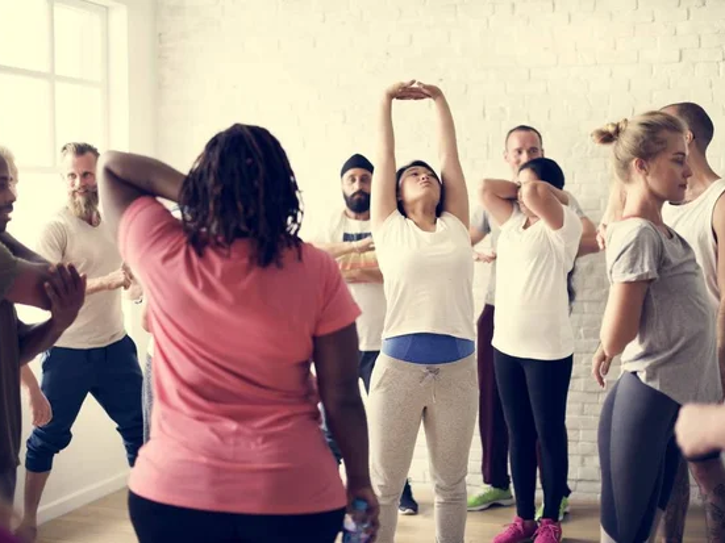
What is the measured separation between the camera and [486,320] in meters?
4.66

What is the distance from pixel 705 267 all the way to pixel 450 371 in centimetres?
100

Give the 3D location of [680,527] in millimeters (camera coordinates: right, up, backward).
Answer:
(1193, -962, -3523)

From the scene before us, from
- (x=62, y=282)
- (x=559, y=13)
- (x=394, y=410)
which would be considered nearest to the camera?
(x=62, y=282)

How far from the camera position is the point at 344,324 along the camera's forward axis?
6.27 feet

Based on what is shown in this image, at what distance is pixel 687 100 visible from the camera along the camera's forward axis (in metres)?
4.55

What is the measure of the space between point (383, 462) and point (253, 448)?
1.56 meters

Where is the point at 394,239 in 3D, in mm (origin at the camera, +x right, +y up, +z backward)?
(113, 113, -3371)

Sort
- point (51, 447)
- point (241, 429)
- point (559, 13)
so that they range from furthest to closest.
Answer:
point (559, 13) > point (51, 447) > point (241, 429)

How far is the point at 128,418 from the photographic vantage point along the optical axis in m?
4.13

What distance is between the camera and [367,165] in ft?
14.7

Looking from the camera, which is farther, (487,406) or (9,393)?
(487,406)

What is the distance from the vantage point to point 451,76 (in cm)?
488

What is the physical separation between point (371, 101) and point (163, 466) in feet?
11.5

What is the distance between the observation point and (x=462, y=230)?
3.44 metres

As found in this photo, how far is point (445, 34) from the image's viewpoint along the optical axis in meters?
4.88

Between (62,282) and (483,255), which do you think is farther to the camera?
(483,255)

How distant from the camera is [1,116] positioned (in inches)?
175

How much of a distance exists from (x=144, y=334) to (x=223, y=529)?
3603 mm

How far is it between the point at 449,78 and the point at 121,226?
3.21 m

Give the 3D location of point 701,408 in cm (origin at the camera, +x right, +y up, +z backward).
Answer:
(58, -24, -161)

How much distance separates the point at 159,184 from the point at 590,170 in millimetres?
3175

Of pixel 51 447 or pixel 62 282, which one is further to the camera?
pixel 51 447
